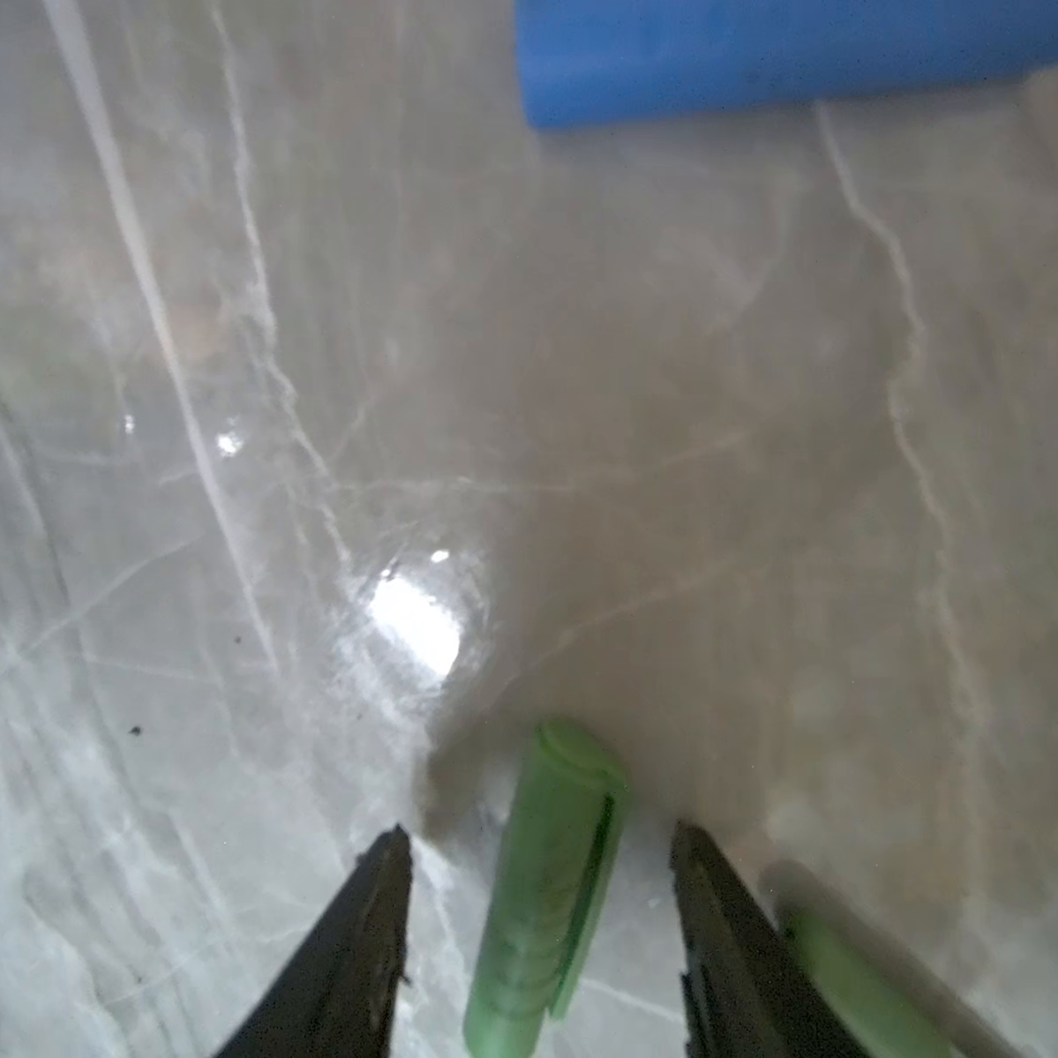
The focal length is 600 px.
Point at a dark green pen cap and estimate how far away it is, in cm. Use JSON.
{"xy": [571, 787], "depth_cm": 8.8}
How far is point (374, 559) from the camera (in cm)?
9.1
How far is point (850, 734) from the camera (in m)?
0.088
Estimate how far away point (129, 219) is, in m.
0.083
